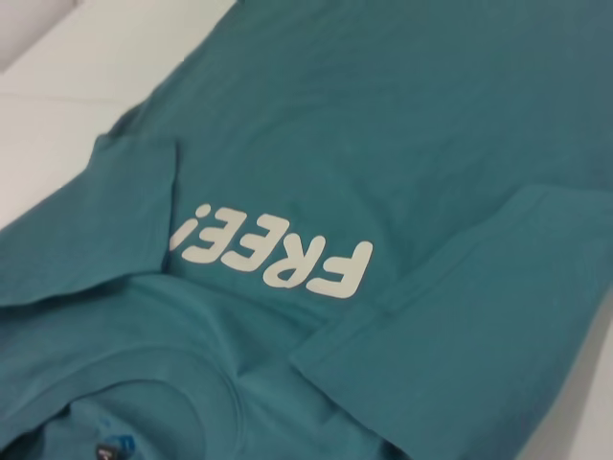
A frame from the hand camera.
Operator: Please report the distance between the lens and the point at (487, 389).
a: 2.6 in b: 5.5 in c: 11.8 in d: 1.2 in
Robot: c
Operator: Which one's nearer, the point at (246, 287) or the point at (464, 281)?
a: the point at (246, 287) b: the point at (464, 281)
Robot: b
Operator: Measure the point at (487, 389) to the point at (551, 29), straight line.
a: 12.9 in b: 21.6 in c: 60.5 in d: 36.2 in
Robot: a
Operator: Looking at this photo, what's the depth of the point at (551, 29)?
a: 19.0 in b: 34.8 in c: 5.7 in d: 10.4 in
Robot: a
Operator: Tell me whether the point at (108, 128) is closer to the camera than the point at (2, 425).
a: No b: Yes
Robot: a
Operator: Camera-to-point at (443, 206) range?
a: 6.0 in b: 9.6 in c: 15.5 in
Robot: c
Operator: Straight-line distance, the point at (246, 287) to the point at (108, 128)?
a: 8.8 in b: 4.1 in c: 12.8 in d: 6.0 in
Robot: c
